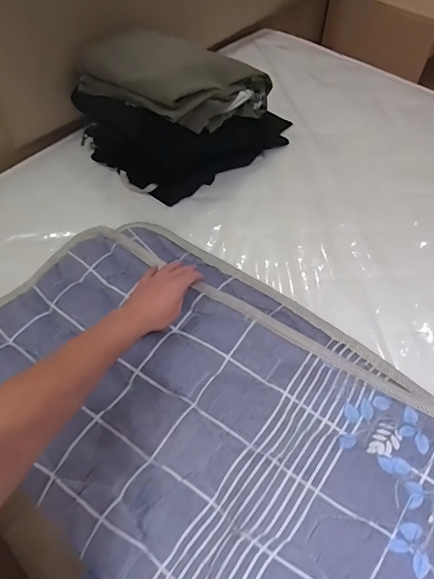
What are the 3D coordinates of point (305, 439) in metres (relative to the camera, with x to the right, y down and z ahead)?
(0.113, 0.190, 0.518)

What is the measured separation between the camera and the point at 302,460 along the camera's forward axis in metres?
0.502

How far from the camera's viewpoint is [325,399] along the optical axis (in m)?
0.543

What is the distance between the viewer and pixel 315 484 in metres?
0.485

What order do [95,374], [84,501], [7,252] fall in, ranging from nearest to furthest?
[95,374] → [84,501] → [7,252]

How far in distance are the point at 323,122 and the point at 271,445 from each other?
721 mm

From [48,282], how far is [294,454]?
1.507 ft

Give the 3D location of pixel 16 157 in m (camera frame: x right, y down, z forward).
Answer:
(-0.440, -0.291, 0.899)

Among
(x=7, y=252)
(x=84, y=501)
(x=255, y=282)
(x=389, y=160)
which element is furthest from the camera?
(x=389, y=160)

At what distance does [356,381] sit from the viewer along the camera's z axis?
556mm

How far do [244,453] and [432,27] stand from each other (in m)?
1.328

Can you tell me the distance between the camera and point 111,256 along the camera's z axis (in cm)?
68.7

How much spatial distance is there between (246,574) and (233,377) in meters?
0.223

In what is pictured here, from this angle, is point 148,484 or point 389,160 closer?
point 148,484

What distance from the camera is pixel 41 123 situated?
1.256m

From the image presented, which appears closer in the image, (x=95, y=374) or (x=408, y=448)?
(x=95, y=374)

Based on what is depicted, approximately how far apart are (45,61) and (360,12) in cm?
97.0

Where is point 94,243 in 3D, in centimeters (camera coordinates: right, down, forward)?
(-21.3, -7.9, 70.8)

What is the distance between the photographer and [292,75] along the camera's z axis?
1.014m

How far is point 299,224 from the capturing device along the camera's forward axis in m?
0.755

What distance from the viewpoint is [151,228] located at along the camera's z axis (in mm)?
750

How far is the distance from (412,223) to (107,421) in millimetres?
637

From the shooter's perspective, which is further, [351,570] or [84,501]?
[84,501]
